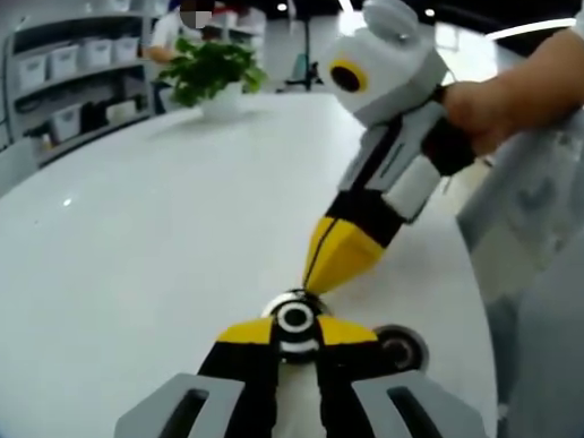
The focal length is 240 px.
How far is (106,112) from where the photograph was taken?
1.567m

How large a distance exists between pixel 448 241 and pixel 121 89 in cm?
300.0

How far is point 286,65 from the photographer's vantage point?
423.5 cm

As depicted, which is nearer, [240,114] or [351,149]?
[351,149]

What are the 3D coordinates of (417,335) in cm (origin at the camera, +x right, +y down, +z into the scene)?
(7.1, 6.7, 11.2)

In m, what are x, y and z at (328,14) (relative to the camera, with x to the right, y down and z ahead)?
(0.779, -4.227, 3.619)

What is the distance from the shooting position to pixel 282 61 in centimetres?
422.0

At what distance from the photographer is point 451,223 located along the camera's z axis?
0.233 m

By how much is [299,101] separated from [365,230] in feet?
3.917

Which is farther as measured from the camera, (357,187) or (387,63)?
(357,187)

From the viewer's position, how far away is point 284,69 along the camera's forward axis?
429.5 cm

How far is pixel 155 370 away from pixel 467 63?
18.601 feet

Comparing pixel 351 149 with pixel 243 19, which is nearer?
pixel 351 149

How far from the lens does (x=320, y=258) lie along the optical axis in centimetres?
13.4

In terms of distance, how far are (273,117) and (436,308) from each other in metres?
0.746

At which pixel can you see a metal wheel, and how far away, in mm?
[294, 315], 131 mm

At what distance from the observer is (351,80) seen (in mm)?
134

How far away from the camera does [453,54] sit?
315.2cm
